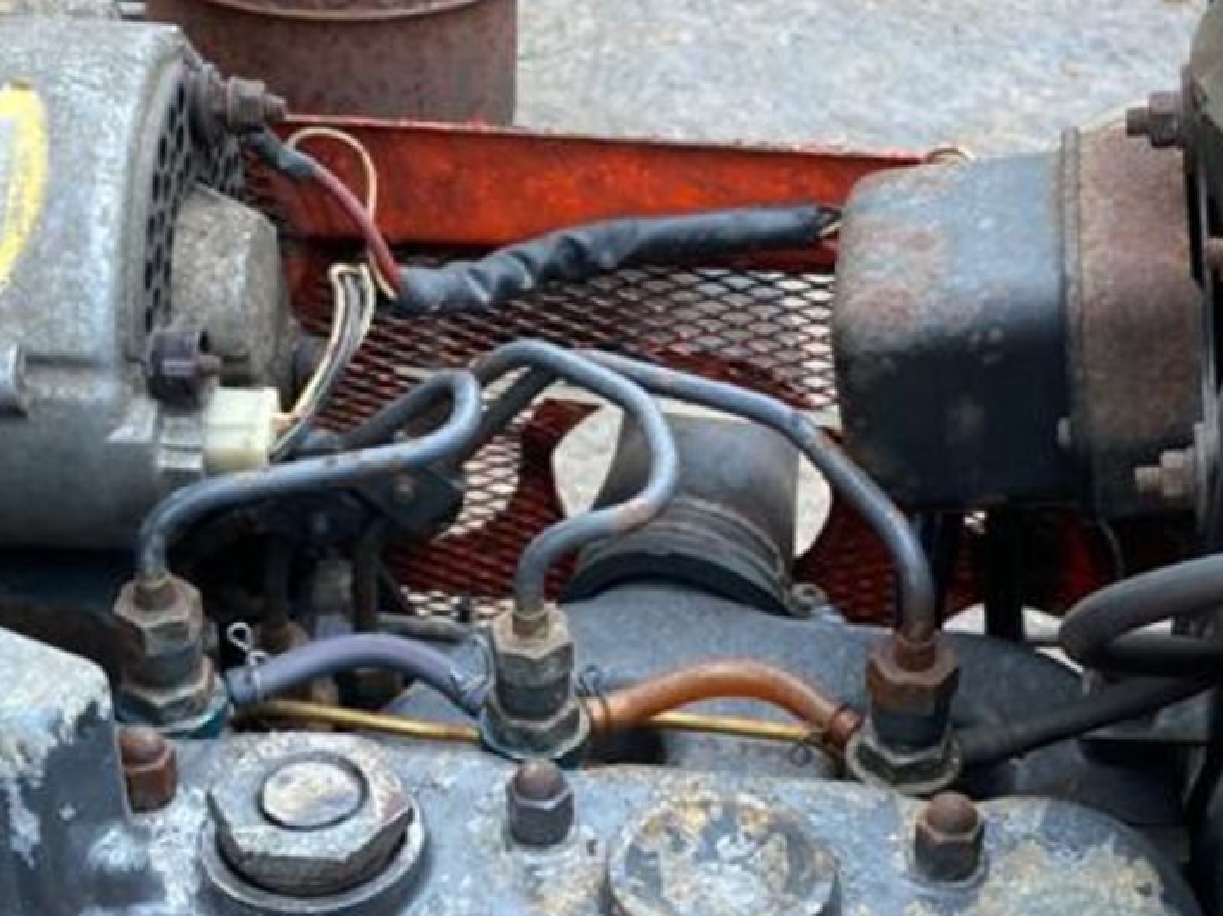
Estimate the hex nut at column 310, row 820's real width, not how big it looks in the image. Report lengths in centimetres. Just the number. 5.0
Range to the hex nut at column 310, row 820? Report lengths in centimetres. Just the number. 86.6
